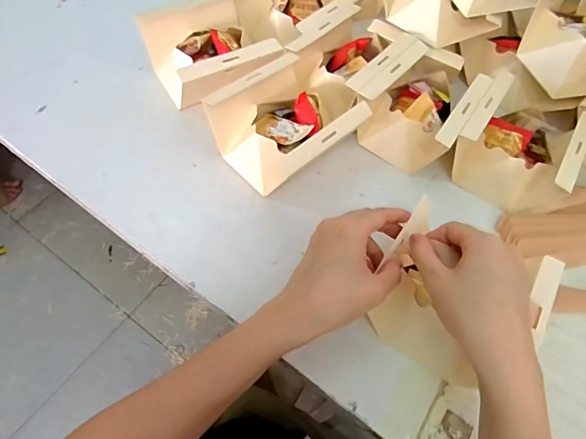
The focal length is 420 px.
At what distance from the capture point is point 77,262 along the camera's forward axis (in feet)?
3.777

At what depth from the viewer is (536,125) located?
1.544 feet

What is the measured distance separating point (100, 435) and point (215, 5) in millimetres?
487

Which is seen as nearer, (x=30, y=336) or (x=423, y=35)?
(x=423, y=35)

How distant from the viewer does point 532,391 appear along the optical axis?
26.7 centimetres

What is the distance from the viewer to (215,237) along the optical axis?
1.436 ft

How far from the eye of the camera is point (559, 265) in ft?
1.202

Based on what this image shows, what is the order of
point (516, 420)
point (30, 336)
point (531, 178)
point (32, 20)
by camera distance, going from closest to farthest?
1. point (516, 420)
2. point (531, 178)
3. point (32, 20)
4. point (30, 336)

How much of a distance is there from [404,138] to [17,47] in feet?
1.665

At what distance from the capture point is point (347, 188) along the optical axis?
0.479m

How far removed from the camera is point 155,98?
20.41 inches

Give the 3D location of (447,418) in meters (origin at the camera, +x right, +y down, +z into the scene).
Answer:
(0.134, 0.172, 0.366)

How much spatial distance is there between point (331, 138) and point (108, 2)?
431 millimetres

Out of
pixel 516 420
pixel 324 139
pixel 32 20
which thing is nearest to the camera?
pixel 516 420

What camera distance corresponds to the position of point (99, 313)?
1.096 metres

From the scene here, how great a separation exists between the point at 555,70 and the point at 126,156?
20.37 inches

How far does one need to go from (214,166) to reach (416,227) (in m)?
0.234

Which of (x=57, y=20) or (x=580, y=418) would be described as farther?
(x=57, y=20)

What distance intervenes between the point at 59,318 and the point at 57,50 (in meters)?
0.792

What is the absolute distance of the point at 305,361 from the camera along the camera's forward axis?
380 millimetres

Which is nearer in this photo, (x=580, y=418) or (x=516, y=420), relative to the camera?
(x=516, y=420)

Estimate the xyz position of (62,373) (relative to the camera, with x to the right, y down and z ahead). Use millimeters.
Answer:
(-552, 369, 1022)

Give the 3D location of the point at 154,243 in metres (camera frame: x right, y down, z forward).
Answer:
(-0.141, 0.024, 0.431)
